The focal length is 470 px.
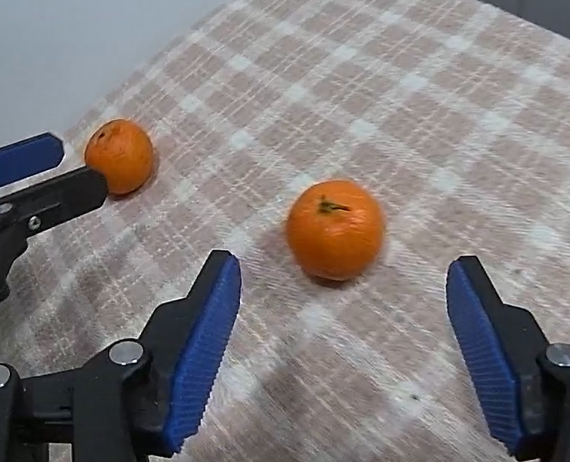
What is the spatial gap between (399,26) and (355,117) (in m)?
0.074

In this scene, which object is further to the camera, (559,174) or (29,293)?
(29,293)

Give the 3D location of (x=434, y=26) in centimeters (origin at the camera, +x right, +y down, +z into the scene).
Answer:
(8.3, -11.3, 23.3)

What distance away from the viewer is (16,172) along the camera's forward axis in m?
0.208

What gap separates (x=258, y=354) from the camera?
177 mm

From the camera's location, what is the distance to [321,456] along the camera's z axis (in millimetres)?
150

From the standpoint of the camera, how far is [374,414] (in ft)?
0.499

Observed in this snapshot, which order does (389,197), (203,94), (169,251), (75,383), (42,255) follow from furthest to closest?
(203,94) > (42,255) > (169,251) > (389,197) > (75,383)

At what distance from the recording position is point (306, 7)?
27.5 centimetres

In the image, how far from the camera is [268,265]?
0.194 metres

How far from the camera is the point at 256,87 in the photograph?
25.1cm

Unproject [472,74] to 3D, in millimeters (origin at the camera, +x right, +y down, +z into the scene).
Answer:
(93, -76, 208)

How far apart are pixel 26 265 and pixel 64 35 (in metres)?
0.144

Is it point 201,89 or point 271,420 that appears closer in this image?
point 271,420

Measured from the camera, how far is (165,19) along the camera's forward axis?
0.293 metres

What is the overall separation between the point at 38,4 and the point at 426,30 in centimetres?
23.5

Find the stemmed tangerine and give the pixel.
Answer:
[336, 240]

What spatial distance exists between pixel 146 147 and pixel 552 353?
8.31 inches
